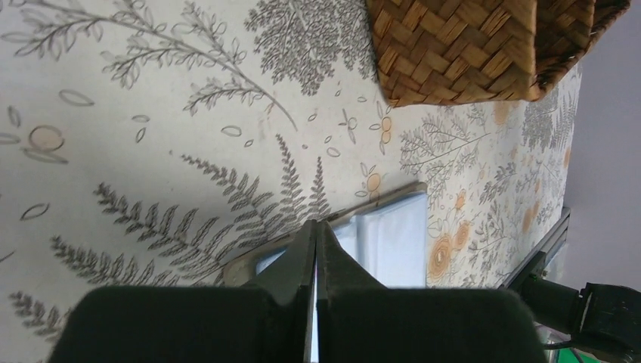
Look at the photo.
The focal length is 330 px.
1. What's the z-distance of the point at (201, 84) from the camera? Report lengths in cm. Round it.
12 centimetres, roughly.
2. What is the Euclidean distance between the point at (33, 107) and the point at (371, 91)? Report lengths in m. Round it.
Straight line: 0.15 metres.
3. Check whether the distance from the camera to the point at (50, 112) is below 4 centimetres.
no
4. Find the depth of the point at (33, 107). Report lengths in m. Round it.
About 0.09 metres from the camera.
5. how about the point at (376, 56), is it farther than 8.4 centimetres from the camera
yes
